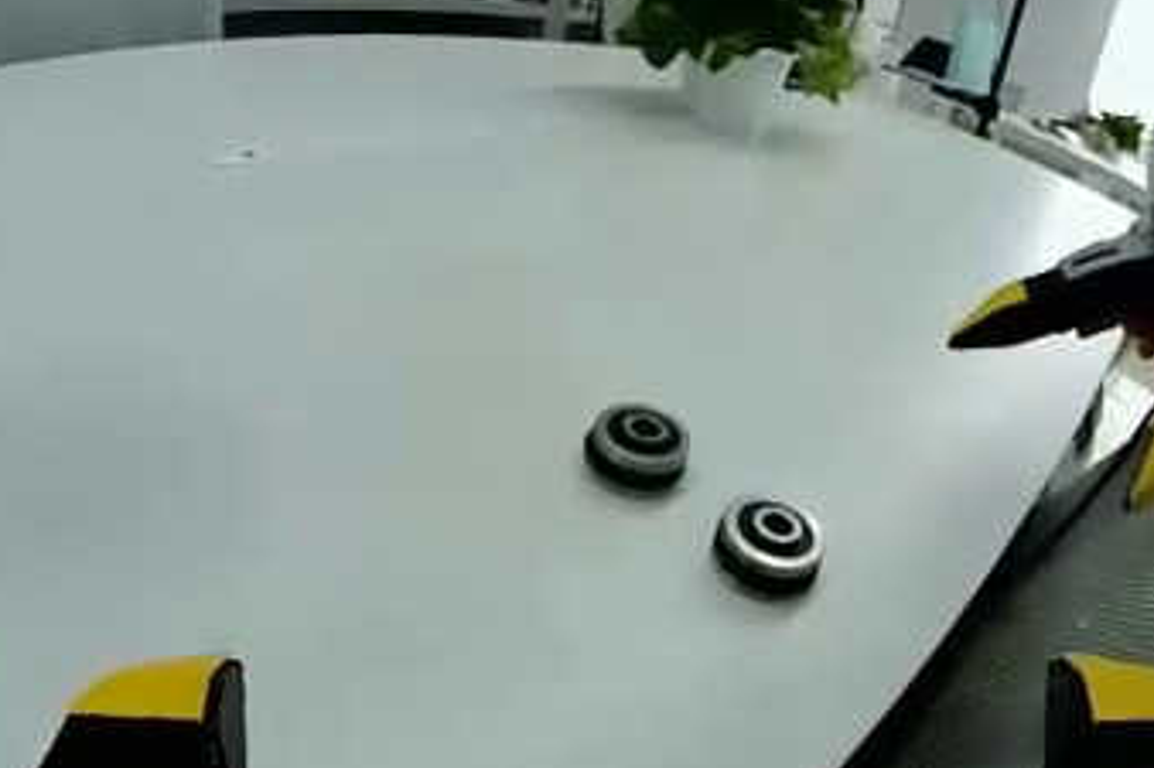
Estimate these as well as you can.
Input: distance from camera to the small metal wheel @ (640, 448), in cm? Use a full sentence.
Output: Seen from the camera, the small metal wheel @ (640, 448) lies at a depth of 29.0 cm.
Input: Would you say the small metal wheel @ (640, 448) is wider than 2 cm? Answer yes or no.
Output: Yes.
